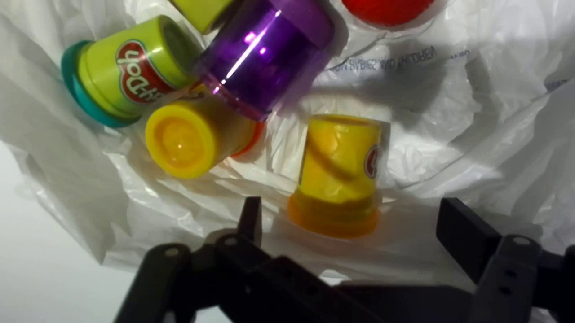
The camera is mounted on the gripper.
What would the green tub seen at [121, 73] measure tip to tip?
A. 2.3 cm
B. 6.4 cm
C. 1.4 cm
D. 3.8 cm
B. 6.4 cm
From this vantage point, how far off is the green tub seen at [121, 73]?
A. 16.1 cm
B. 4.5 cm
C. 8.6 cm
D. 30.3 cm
A. 16.1 cm
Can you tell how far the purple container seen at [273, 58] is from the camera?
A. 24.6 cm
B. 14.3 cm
B. 14.3 cm
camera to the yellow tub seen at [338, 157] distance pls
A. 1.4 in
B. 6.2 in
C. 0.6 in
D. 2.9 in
B. 6.2 in
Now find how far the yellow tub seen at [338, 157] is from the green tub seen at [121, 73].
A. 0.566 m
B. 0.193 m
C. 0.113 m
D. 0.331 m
C. 0.113 m
